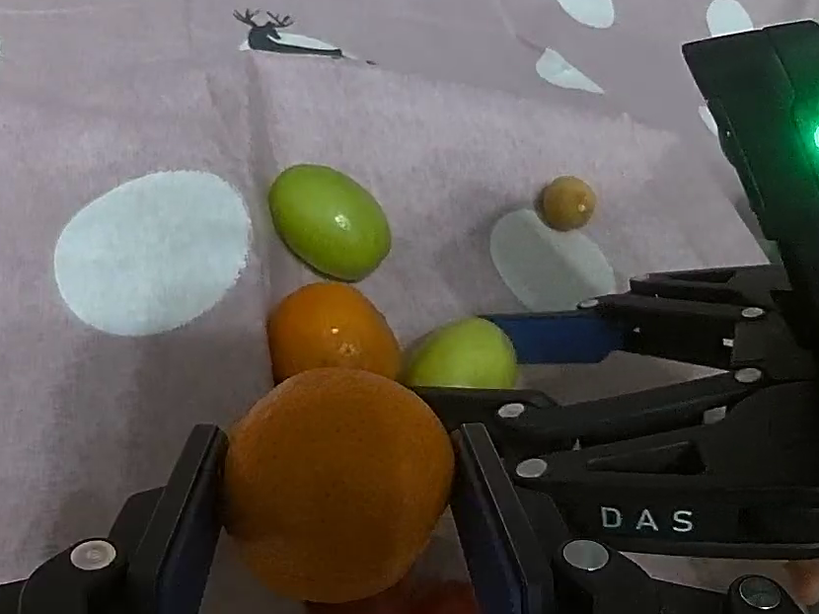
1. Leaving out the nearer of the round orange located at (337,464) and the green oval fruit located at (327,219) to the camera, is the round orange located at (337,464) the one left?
no
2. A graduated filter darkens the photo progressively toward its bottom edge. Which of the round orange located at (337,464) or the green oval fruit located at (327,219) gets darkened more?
the round orange
